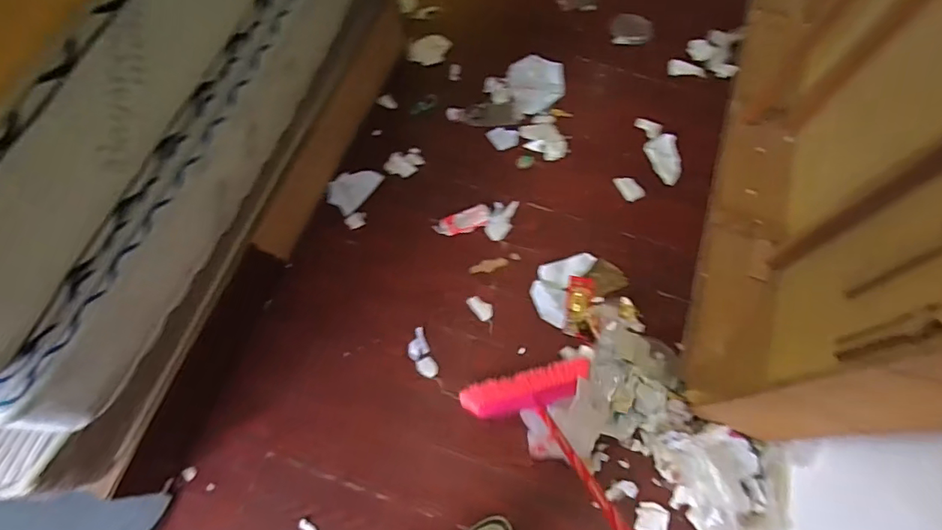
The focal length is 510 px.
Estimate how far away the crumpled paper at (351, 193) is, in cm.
154.8
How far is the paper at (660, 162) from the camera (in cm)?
162.6
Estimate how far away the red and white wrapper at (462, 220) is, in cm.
152.0
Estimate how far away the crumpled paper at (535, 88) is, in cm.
171.8
